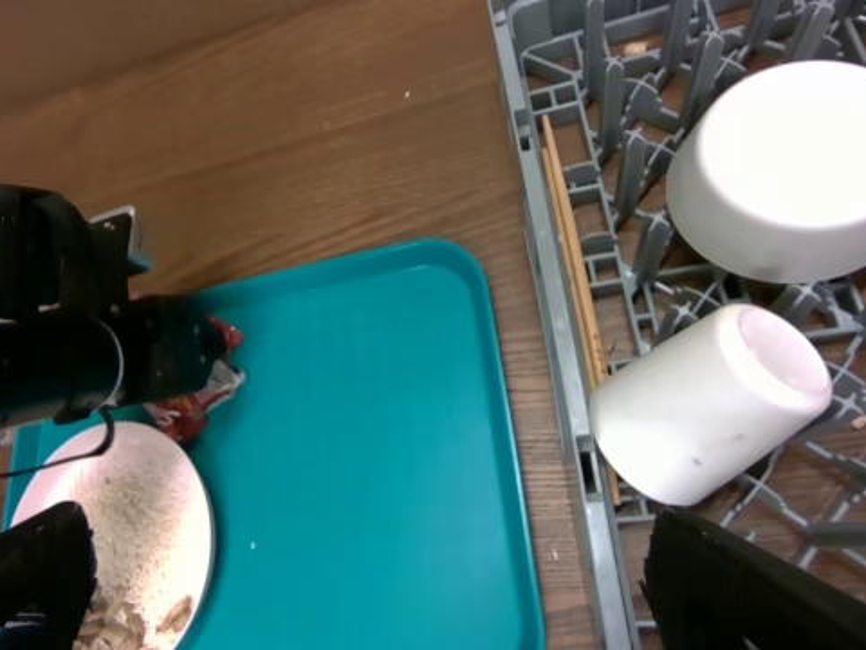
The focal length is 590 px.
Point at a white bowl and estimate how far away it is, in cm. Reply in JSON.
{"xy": [798, 172], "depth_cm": 28.1}
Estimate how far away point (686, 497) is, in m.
0.277
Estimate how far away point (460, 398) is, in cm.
39.3
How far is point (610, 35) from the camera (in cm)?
43.4
